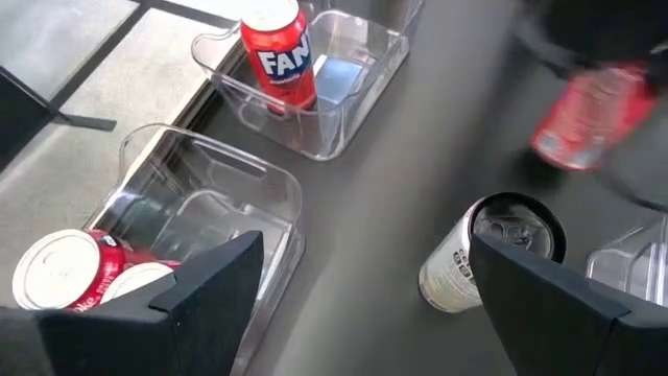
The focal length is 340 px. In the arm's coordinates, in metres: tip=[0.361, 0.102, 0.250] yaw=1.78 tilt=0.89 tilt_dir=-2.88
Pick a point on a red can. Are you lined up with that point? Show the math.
Red can: pixel (275, 34)
Where the gripper would land if lowered straight down: (364, 343)
Error right in the image ~ -0.073 m
Error up in the image ~ 0.244 m
Image right, in the arm's axes = (cos(yaw), sin(yaw)) = (cos(1.78), sin(1.78)) = (-0.208, 0.978)
Image up, in the arm's axes = (-sin(yaw), cos(yaw)) = (-0.978, -0.208)
Move = error right * image right + error up * image up = -0.073 * (-0.208, 0.978) + 0.244 * (-0.978, -0.208) = (-0.223, -0.122) m
Goal = tip + move = (0.361, 0.102) + (-0.223, -0.122) = (0.138, -0.020) m
Distance to move = sqrt((-0.223)**2 + (-0.122)**2) = 0.254 m
Lined up (within 0.02 m)? 0.254 >= 0.02, so no
